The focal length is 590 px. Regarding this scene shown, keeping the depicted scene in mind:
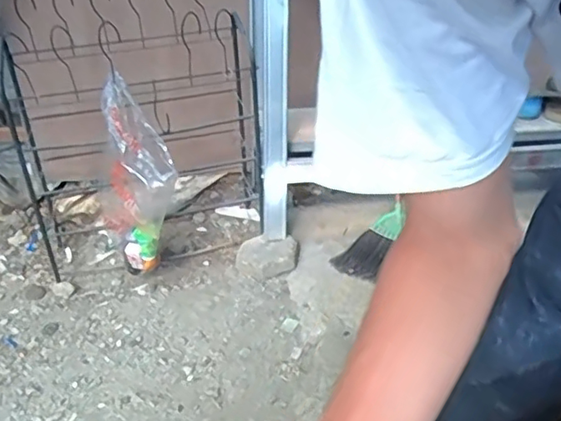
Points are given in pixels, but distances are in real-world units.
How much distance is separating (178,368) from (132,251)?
0.379m

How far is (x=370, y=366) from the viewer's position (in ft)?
1.158

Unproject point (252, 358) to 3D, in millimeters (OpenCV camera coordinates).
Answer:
(-75, 400, 1588)

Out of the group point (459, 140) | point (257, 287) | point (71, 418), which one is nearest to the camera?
point (459, 140)

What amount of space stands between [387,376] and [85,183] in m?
2.124

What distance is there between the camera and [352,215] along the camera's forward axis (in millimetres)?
2114

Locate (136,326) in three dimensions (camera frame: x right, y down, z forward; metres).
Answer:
(-0.422, 0.339, 1.726)

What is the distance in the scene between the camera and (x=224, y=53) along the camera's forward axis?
69.29 inches

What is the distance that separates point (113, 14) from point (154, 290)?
835 mm

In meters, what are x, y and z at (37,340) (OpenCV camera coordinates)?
(-0.692, 0.371, 1.681)

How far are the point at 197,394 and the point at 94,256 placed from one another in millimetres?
756

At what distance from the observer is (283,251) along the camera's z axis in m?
1.894

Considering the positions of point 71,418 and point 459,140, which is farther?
point 71,418

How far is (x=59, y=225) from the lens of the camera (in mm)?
2065

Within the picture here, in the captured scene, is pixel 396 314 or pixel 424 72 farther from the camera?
pixel 396 314

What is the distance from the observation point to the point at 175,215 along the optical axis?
7.017 feet

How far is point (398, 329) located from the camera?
357mm

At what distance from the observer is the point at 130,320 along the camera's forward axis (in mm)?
1754

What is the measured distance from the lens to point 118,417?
4.687 feet

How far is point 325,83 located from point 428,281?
5.42 inches

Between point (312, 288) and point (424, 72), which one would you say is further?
point (312, 288)

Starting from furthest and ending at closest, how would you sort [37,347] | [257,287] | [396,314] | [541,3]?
[257,287], [37,347], [396,314], [541,3]

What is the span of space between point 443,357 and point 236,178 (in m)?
1.940
